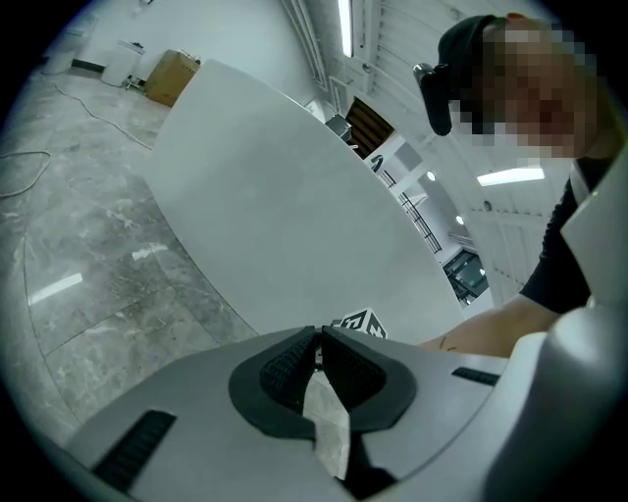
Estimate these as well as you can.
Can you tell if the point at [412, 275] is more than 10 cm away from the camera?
yes

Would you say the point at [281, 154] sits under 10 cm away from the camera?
no

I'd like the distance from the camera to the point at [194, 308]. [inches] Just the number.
13.7

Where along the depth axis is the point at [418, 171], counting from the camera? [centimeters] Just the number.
258.5

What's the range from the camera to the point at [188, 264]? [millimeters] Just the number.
413

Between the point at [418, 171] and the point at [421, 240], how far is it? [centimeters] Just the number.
347.1

